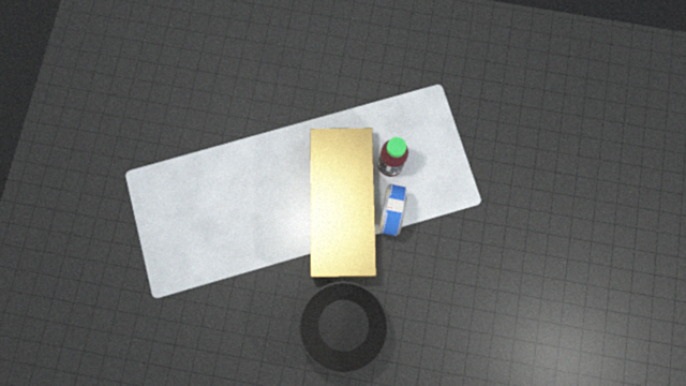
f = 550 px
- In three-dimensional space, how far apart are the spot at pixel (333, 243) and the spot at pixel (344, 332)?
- About 15.7 centimetres
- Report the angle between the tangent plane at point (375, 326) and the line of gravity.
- About 35 deg
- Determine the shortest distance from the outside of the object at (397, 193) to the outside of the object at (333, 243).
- About 0.7 centimetres
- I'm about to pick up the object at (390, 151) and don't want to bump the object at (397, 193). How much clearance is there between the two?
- About 2.3 centimetres
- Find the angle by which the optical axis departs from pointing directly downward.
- About 11 deg
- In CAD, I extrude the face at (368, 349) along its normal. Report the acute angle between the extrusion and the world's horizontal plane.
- About 34 deg
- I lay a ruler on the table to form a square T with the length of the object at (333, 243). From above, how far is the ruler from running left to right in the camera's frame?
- About 0 deg
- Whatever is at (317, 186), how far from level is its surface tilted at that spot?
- About 0 deg
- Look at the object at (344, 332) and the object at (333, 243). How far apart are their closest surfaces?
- About 0.9 centimetres
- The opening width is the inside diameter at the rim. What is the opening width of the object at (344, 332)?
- About 14.1 centimetres
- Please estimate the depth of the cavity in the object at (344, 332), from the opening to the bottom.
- About 4.8 centimetres
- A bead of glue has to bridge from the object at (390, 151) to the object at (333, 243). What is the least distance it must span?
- About 1.2 centimetres
